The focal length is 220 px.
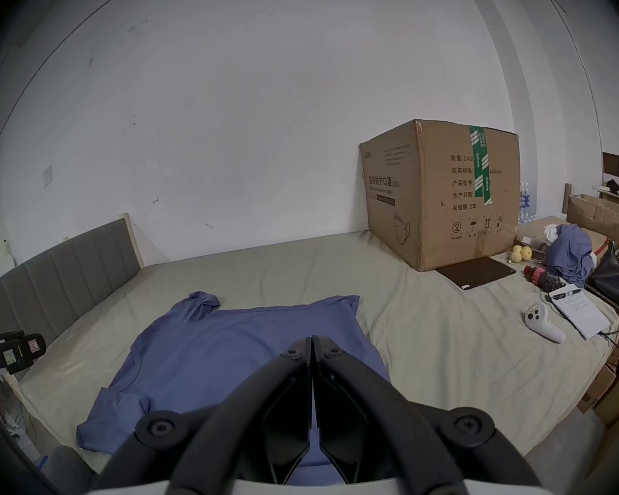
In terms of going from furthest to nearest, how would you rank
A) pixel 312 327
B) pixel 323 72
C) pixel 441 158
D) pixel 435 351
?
1. pixel 323 72
2. pixel 441 158
3. pixel 312 327
4. pixel 435 351

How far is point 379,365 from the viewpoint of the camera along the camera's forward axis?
1.159 ft

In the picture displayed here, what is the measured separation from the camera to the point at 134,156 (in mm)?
994

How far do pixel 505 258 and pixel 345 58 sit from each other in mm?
1293

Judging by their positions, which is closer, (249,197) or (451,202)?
(451,202)

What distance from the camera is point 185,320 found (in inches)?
22.09

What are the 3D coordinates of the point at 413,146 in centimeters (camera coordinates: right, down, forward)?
(31.8, -31.1, 56.6)

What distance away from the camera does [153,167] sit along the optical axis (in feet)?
3.40

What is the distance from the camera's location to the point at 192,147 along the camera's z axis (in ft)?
3.38

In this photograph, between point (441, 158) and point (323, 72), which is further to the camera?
point (323, 72)

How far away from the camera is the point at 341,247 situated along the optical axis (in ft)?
3.28

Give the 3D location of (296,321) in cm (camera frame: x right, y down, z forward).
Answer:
(-3.3, 18.7, 52.9)

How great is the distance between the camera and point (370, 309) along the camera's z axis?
0.53m

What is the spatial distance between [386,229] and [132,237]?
1537mm

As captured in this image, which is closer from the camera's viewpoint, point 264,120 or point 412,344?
point 412,344

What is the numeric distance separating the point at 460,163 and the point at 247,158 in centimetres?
99.8

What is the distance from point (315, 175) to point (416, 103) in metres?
0.78

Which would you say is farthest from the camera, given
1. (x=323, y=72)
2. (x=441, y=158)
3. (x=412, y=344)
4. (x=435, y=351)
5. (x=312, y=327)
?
(x=323, y=72)

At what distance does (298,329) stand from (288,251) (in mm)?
590

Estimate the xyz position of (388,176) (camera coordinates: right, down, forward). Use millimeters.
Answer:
(321, -292, 817)

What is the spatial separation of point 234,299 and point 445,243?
73.3 centimetres

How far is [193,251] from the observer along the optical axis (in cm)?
122.3

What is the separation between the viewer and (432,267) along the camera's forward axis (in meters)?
0.67
